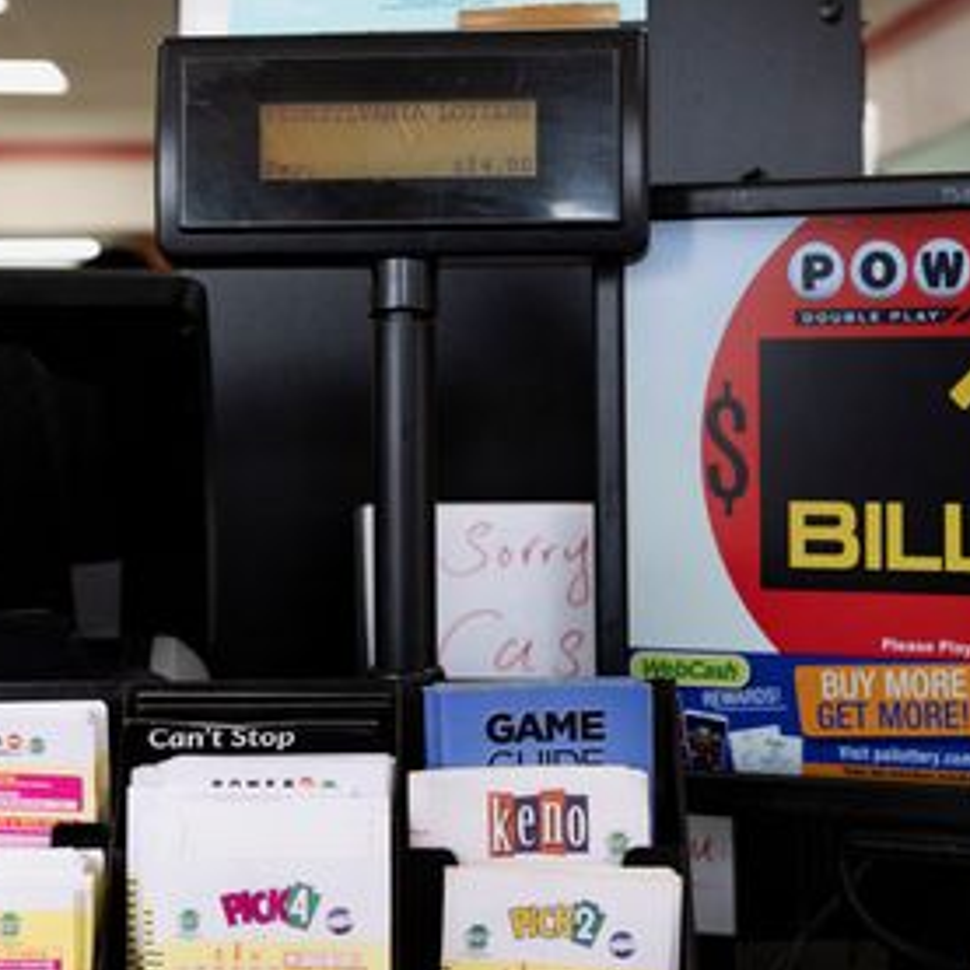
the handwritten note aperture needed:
115 mm
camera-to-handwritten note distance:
1136 mm
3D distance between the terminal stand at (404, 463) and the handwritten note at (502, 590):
164 mm
